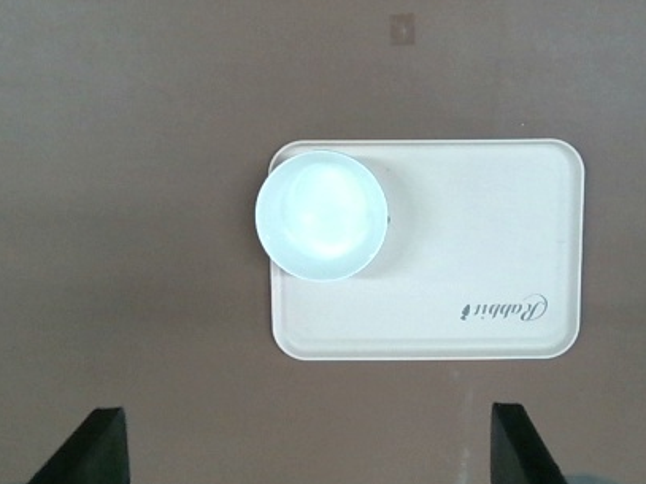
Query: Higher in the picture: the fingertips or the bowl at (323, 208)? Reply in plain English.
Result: In the picture, the bowl at (323, 208) appears higher than the fingertips.
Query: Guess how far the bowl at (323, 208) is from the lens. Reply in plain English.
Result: 58.8 centimetres, roughly.
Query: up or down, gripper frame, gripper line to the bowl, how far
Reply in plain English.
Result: 0.2 centimetres up relative to the gripper axis.
